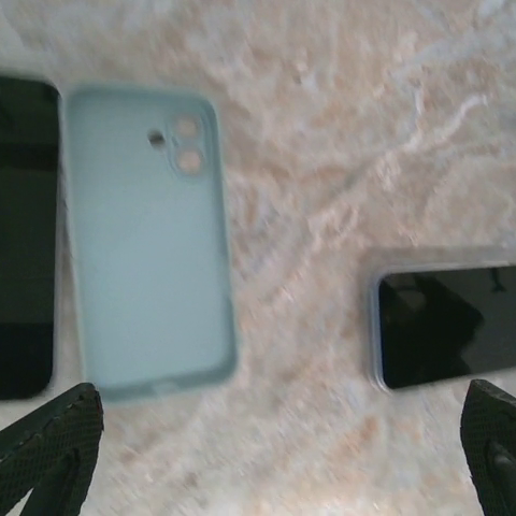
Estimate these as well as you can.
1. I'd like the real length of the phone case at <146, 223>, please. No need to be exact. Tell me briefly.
It comes to about 15 centimetres.
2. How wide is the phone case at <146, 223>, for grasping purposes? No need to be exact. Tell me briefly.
The phone case at <146, 223>: about 8 centimetres.
